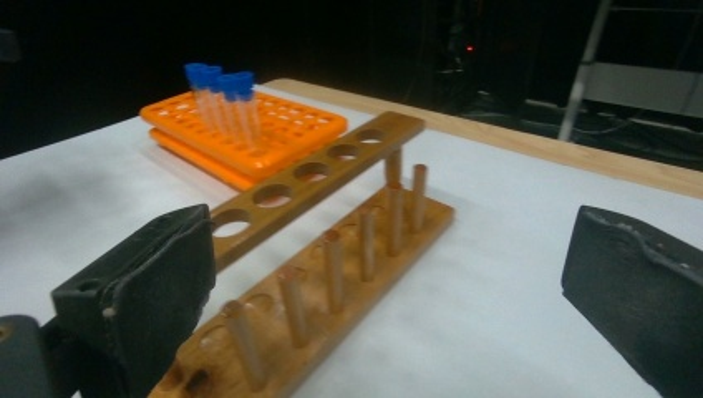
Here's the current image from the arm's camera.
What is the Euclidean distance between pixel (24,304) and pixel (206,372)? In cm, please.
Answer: 17.0
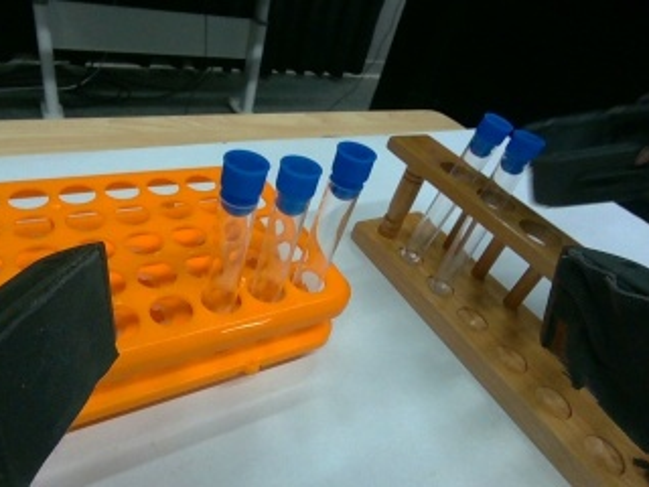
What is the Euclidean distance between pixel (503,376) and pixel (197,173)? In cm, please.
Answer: 21.0
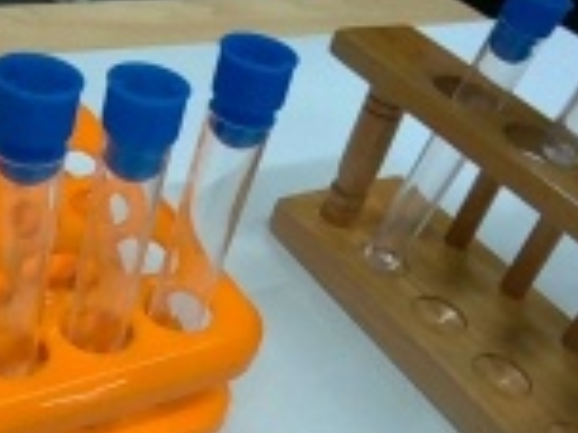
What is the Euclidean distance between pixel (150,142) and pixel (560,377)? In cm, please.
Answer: 18.2
